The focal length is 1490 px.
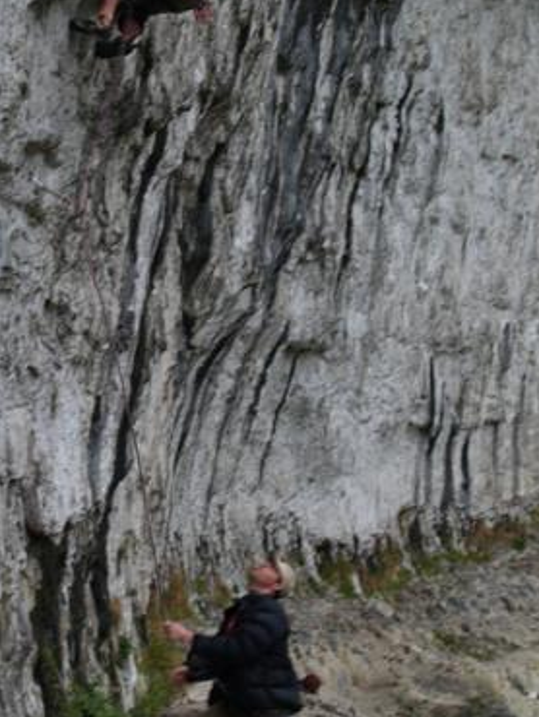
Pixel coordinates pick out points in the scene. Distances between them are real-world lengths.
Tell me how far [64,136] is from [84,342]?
1.77 m

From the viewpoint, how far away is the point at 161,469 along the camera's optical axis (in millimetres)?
13305

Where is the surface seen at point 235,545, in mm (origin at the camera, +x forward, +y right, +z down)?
(15152, -344, 1888)

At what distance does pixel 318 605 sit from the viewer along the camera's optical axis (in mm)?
15732

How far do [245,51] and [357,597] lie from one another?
693 centimetres

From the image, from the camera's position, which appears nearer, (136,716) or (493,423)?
(136,716)

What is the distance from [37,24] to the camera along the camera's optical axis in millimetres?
8649

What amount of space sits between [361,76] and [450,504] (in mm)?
6019

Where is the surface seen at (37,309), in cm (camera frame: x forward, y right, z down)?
(987, -153, -33)

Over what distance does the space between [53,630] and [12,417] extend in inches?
66.8

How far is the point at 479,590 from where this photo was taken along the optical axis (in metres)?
17.4

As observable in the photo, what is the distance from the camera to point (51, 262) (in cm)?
992

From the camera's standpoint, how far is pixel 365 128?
16086 mm

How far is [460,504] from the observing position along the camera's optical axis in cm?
1915

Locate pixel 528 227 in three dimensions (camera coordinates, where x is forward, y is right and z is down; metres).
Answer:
(19.88, 3.44, -1.74)

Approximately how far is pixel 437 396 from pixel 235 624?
10995 mm

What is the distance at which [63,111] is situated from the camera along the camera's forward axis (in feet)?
30.5

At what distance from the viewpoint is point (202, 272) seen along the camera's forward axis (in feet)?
42.7

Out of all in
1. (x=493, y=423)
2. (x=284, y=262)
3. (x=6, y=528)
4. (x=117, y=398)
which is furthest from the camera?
(x=493, y=423)

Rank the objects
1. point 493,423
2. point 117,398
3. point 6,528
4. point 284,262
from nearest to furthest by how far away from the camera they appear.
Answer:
point 6,528 → point 117,398 → point 284,262 → point 493,423

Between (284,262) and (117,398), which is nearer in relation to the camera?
(117,398)

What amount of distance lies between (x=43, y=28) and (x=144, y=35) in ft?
4.38

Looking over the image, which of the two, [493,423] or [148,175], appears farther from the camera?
[493,423]
